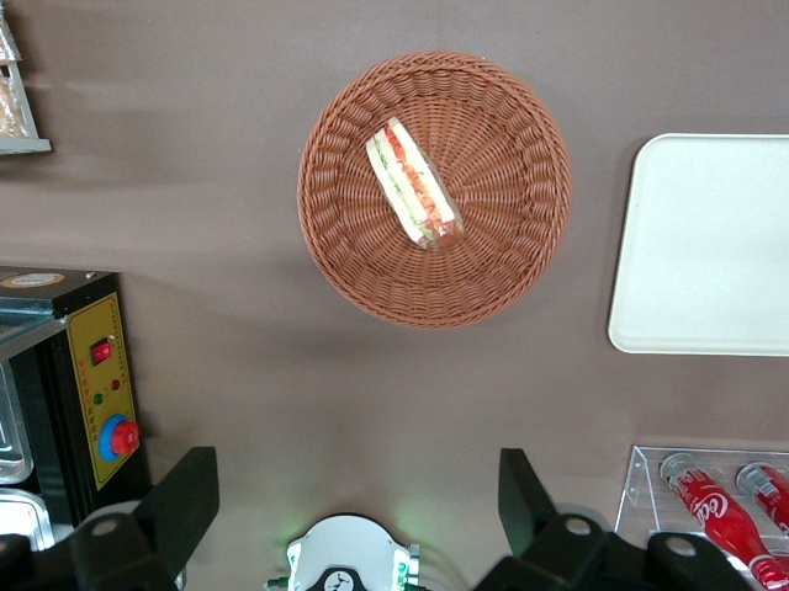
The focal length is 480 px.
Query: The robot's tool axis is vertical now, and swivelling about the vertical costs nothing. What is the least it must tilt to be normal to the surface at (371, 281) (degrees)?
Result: around 56 deg
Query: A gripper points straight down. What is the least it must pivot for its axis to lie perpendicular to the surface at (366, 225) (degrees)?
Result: around 2 deg
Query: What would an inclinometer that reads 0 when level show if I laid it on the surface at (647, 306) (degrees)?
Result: around 0 deg
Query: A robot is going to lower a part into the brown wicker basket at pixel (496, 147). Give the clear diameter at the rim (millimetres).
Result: around 272mm
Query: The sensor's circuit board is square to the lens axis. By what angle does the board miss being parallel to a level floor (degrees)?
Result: around 18 deg
